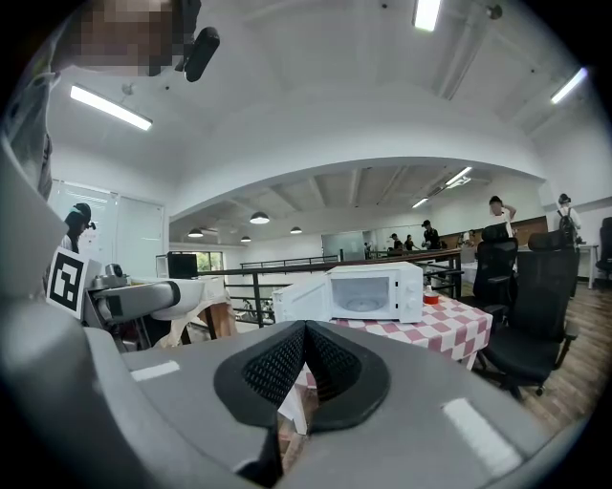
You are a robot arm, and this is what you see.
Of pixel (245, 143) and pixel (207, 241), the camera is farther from pixel (207, 241).
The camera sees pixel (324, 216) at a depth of six hundred thirty-two centimetres.
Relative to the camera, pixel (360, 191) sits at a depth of five hundred eleven centimetres.
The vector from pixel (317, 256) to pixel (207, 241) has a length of four hundred fifty-two centimetres.
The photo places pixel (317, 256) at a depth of six hundred one centimetres.
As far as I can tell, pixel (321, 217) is six hundred thirty-four centimetres from the camera.
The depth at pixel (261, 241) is six hundred twenty-six centimetres.
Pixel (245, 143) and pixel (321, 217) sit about four hundred seventy-eight centimetres from each other.
